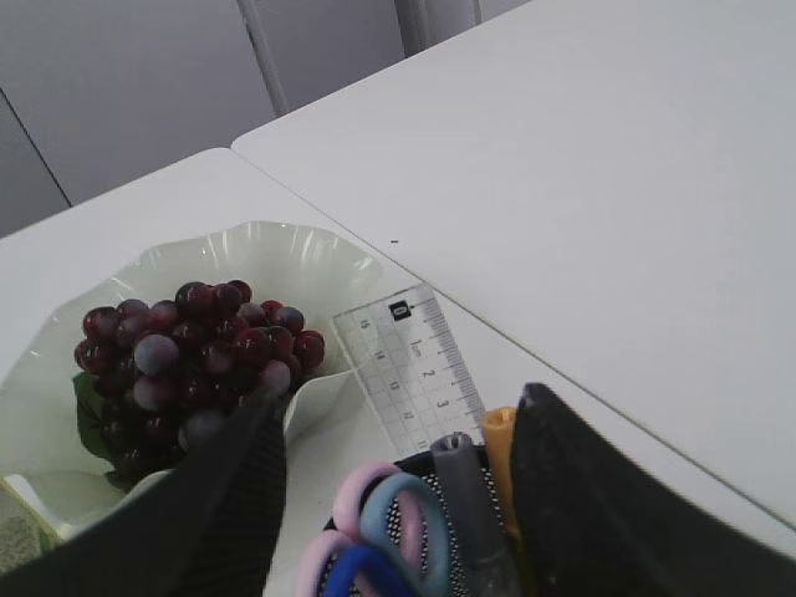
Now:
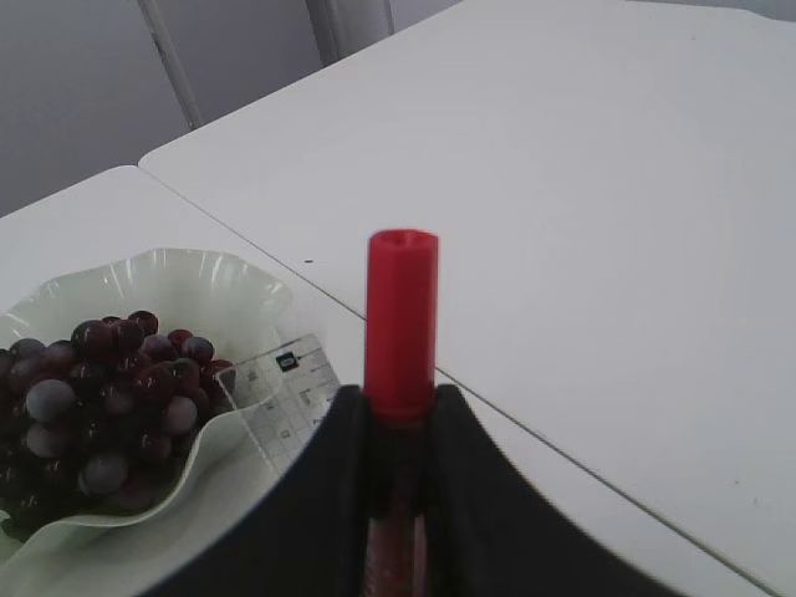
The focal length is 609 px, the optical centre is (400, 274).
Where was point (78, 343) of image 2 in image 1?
[181, 303]
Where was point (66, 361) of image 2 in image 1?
[169, 320]
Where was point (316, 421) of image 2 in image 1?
[426, 373]
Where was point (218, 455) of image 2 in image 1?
[309, 421]
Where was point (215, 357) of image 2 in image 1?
[306, 328]
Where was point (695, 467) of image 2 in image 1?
out of view
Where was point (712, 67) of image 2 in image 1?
out of view
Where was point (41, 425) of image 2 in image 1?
[148, 379]
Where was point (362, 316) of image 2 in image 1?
[450, 296]
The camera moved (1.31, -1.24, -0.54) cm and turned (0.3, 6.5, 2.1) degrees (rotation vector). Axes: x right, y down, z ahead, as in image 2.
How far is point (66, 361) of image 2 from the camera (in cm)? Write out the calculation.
In image 1: (169, 320)
Lens distortion: small
Without the rotation = (169, 320) rotated by (-0.3, -6.5, -2.1) degrees = (88, 336)
Disparity in y = 336 - 361 = -25 px
Pixels from centre = 336 - 274 = 62 px
Depth = (focal length × move down - pixels from centre × move ahead) / disparity = (609 × (-1.24) - 62 × (-0.54)) / (-25) = (-755.16 - (-33.48)) / (-25) = -721.68 / (-25) = 28.9 cm
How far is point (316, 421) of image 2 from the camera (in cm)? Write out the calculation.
In image 1: (426, 373)
Lens distortion: small
Without the rotation = (426, 373) rotated by (-0.3, -6.5, -2.1) degrees = (361, 377)
Disparity in x = 361 - 316 = 45 px
Pixels from centre = 361 - 400 = -39 px
Depth = (focal length × move right - pixels from centre × move ahead) / disparity = (609 × 1.31 - (-39) × (-0.54)) / 45 = (797.79 - 21.06) / 45 = 776.73 / 45 = 17.3 cm
